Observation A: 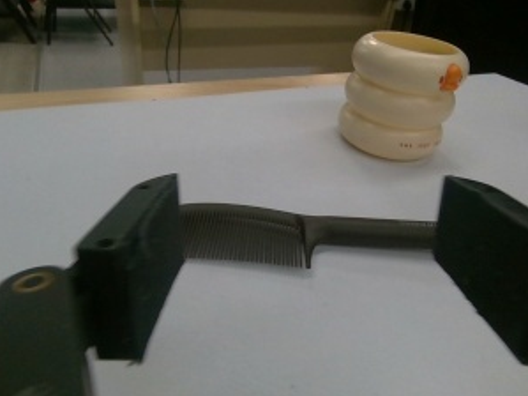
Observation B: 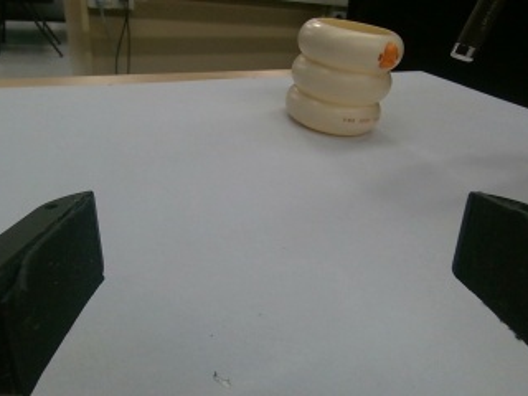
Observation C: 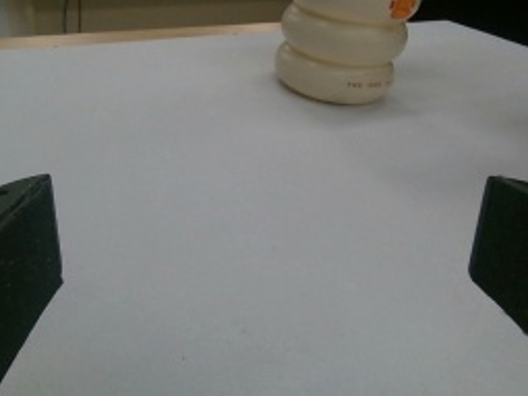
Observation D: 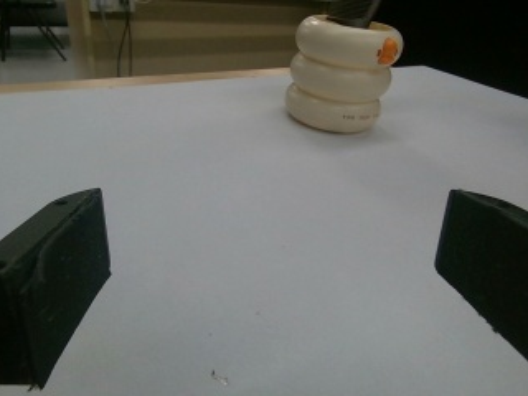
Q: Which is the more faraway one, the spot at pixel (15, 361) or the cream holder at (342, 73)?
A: It would be the cream holder at (342, 73).
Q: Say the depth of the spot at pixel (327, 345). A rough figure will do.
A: Roughly 0.17m from the viewpoint.
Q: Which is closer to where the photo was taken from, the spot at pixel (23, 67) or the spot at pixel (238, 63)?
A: It's the spot at pixel (238, 63).
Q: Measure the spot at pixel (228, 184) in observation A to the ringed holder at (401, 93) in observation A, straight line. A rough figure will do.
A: Approximately 0.17m.
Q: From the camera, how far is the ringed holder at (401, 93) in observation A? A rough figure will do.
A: I'd say 0.33m.
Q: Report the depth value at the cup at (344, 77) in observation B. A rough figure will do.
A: About 0.34m.
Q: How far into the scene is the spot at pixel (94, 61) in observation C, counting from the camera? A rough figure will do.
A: It's about 0.38m away.
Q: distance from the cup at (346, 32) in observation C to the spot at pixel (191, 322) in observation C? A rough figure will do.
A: Around 0.26m.
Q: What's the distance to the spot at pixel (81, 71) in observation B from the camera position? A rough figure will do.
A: 1.60m or so.
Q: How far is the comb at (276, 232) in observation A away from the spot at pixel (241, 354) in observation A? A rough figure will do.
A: That's roughly 0.08m.
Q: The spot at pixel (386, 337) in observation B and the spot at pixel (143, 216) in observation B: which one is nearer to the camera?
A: The spot at pixel (386, 337) in observation B is closest.
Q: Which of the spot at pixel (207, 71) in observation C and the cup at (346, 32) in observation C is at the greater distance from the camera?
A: The farther one is the spot at pixel (207, 71) in observation C.
